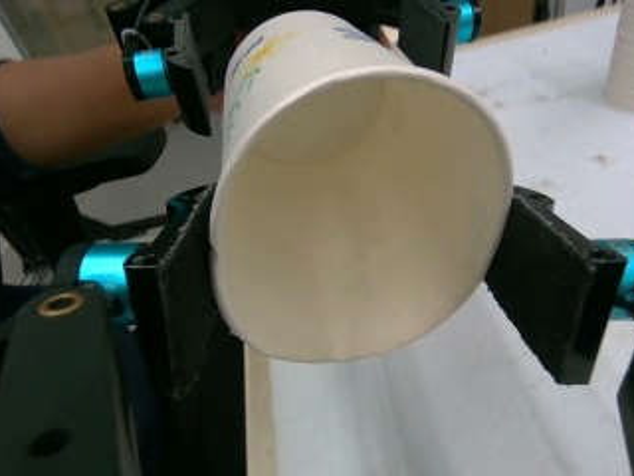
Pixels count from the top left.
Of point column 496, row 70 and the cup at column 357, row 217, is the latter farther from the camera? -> no
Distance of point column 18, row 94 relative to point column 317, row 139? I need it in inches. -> 12.2 inches
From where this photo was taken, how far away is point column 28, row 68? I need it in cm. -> 33.7 centimetres
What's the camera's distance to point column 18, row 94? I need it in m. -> 0.334 metres
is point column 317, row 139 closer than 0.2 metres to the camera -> yes
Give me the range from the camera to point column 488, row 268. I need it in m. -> 0.102 metres
